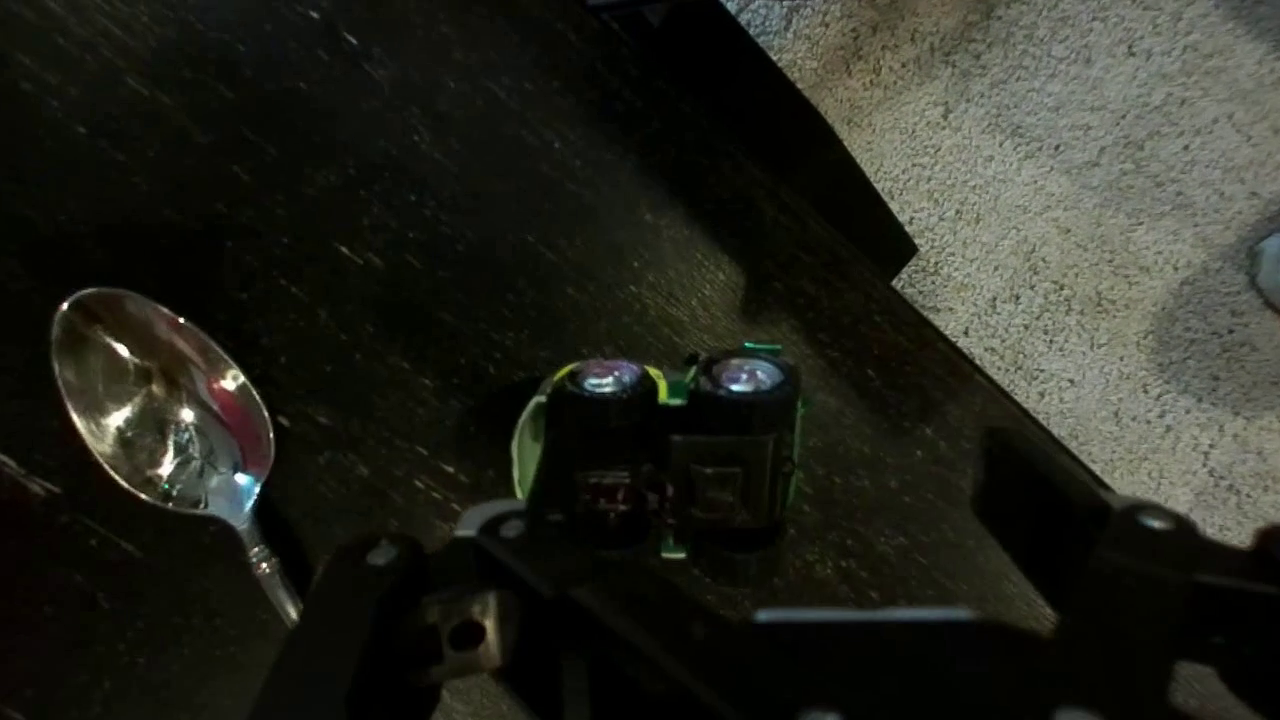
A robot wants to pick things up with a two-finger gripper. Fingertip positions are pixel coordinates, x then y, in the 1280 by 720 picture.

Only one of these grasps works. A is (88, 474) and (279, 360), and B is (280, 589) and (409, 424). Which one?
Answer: A

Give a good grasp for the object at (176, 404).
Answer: [[117, 525], [309, 372]]

